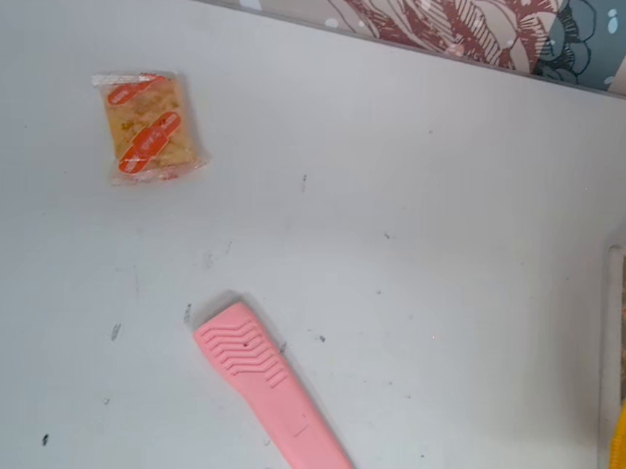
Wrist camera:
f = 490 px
So how far away from us is the surface at 532,309 in this picture? Use a full sentence.
Answer: The camera depth at the surface at 532,309 is 344 millimetres.
What depth does the camera see the surface at 508,293 at? Use a full sentence.
Answer: From the lens, the surface at 508,293 is about 348 millimetres away.
Who's farther from the camera here, the surface at 76,79 or the surface at 586,433? Use a full sentence.
Answer: As for the surface at 76,79 and the surface at 586,433, the farther away is the surface at 76,79.
Can you tell me whether the surface at 499,143 or the pink knife seen at 283,412 is closer to the camera? Use a full sentence.
Answer: Of the surface at 499,143 and the pink knife seen at 283,412, the shallower in depth is the pink knife seen at 283,412.
distance from camera to the surface at 180,218? Use a full sentence.
Answer: In camera coordinates, the surface at 180,218 has a depth of 370 millimetres.
